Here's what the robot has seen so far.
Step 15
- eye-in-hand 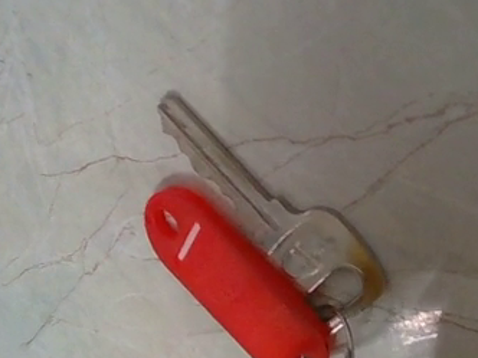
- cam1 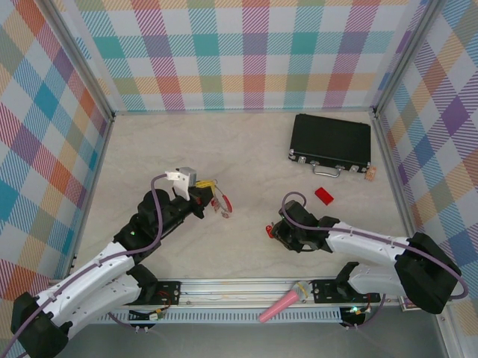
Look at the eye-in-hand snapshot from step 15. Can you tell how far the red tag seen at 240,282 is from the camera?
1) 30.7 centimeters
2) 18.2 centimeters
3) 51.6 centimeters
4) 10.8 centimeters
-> 4)
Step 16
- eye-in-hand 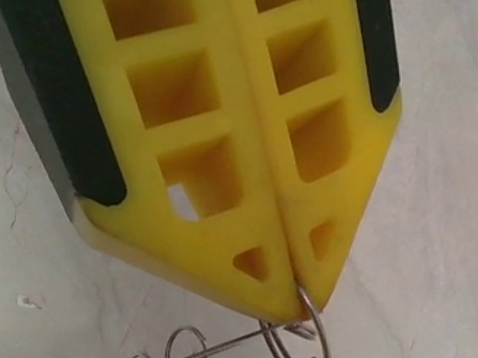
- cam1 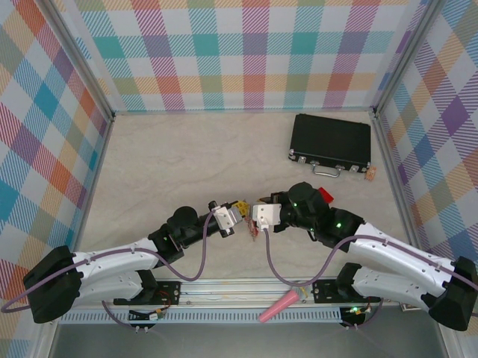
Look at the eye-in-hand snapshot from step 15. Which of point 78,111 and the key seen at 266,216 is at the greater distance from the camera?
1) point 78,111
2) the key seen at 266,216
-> 1)
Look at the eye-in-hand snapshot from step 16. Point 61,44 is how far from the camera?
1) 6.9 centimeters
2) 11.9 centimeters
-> 1)
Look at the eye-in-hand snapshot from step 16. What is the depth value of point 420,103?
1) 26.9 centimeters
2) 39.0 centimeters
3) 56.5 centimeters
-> 3)
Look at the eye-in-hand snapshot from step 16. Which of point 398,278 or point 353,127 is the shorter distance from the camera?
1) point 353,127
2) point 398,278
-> 1)
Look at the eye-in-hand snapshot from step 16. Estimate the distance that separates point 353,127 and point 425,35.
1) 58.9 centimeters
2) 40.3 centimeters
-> 1)
